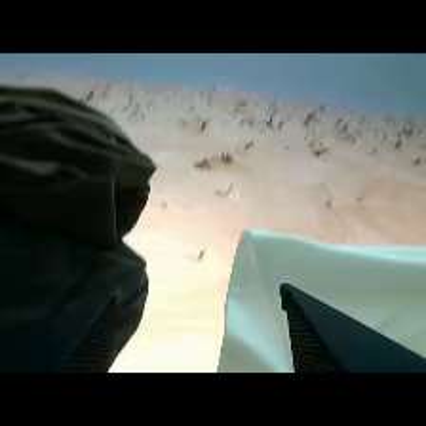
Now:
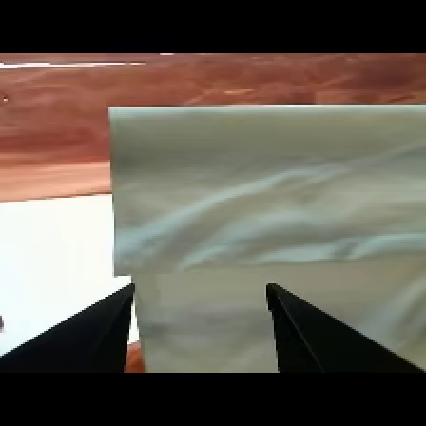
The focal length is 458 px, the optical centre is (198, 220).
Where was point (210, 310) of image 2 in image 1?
out of view
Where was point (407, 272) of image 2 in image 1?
out of view
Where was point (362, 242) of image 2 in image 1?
out of view
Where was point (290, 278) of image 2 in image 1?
out of view
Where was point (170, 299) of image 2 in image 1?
out of view
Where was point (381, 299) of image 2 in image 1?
out of view
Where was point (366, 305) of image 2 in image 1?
out of view
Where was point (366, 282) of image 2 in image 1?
out of view
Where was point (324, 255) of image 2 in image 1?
out of view
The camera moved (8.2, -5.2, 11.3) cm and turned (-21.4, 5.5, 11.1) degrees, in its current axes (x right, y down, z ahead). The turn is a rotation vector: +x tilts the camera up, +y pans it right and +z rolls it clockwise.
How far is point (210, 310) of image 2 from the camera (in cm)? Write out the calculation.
In image 1: out of view, so can't triangulate
Depth by eye ≈ 39.9 cm
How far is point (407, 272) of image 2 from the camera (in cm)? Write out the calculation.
In image 1: out of view, so can't triangulate
Depth by eye ≈ 41.7 cm
